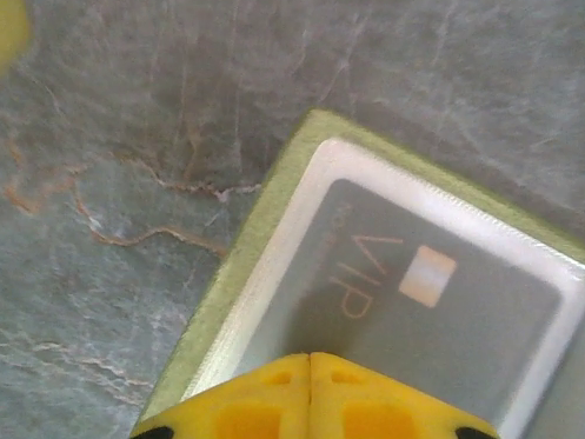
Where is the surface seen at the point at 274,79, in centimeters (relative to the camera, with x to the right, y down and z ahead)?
(-0.5, -3.8, 12.5)

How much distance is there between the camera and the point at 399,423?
71 millimetres

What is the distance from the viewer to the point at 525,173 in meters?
0.107

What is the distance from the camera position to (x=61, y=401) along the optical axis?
0.132m

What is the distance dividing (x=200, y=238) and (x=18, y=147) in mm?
68

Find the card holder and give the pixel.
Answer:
(247, 234)

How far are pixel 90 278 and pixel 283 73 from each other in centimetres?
7.9

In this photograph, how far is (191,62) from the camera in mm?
132

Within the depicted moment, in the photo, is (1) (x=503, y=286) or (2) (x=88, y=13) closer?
(1) (x=503, y=286)

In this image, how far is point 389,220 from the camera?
0.105 m

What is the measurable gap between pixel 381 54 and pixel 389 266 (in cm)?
5.6

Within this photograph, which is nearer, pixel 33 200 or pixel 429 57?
pixel 429 57

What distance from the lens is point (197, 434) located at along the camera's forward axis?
64mm

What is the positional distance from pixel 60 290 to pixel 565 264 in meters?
0.132

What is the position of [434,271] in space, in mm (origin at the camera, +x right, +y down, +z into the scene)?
(32, 12, 103)

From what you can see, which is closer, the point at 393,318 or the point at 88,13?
the point at 393,318

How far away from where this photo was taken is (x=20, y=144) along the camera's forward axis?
0.144m

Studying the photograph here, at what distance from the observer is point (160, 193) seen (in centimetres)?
13.0
